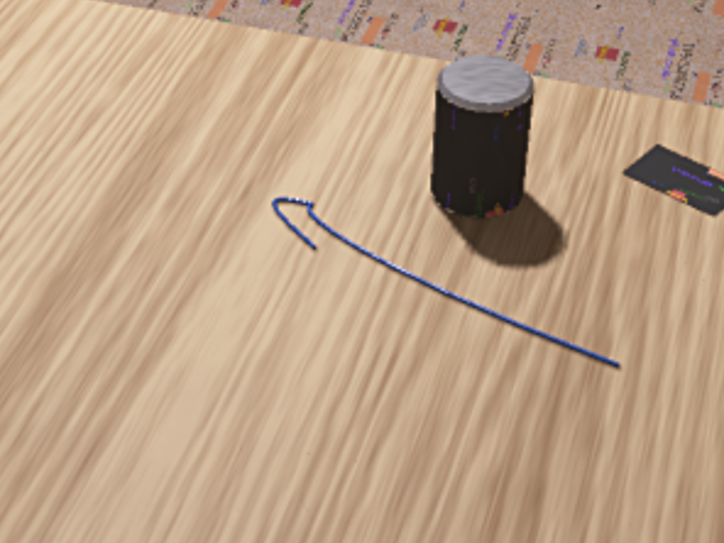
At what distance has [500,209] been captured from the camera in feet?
4.232

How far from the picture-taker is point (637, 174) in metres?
1.344

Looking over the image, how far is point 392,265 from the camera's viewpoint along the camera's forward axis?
49.05 inches

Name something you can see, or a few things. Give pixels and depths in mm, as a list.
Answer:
- can (480, 135): 1240 mm
- card (686, 179): 1340 mm

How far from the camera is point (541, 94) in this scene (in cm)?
143.1

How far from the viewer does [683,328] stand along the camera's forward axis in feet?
3.955

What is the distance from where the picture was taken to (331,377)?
115.8cm

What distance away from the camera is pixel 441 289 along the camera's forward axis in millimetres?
1226

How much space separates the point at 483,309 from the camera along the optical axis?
1211 millimetres
